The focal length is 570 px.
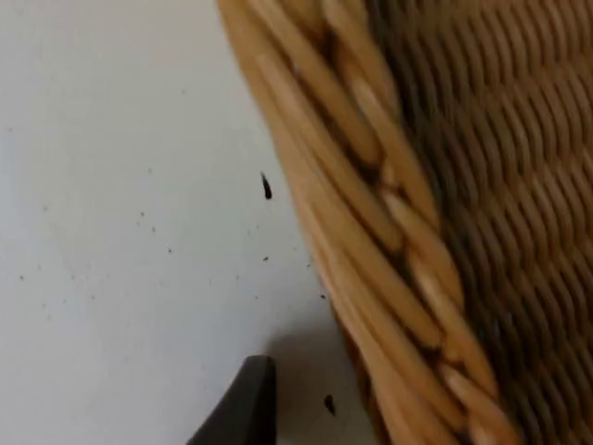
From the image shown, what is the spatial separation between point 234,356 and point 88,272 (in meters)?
0.035

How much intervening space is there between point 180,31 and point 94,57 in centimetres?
1.8

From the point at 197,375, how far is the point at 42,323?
0.109 feet

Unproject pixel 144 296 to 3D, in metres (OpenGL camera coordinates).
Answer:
(-0.032, -0.013, -0.119)

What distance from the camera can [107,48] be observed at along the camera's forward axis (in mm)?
114

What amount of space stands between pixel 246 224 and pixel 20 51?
55 mm

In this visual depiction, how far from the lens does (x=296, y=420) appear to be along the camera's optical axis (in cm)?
13.0

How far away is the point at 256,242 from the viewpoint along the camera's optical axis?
0.123 metres

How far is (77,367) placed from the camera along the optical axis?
0.385ft

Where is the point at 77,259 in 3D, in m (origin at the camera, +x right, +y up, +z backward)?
(-0.045, -0.005, -0.115)

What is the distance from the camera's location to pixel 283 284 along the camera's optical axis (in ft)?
0.412

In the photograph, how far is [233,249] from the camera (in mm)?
122

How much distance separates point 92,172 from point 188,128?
21 millimetres

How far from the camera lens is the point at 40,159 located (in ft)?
0.368

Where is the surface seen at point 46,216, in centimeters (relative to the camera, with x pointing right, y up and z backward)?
(-5.0, 0.3, -11.3)

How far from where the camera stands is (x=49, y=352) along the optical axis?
116 mm

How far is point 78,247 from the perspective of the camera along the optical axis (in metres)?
0.115
